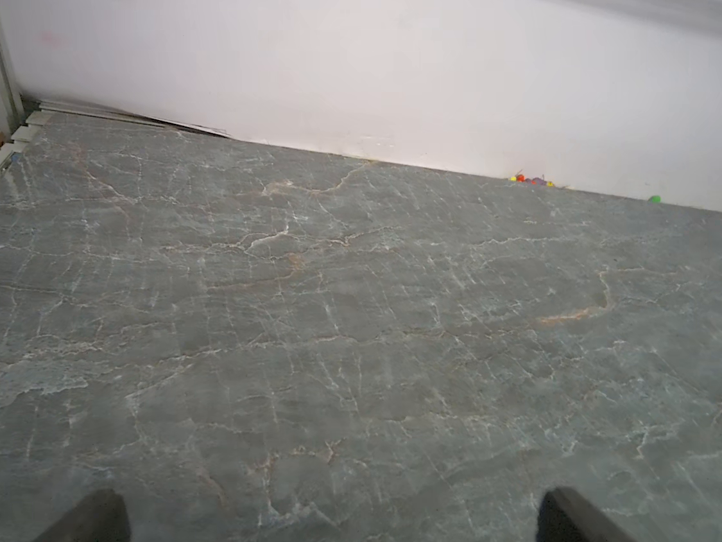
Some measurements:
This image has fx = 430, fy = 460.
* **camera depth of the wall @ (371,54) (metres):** 0.413
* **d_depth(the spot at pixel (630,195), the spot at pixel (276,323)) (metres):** 0.299
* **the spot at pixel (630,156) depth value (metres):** 0.531
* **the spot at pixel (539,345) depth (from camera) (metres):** 0.316
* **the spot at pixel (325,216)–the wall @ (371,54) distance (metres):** 0.166
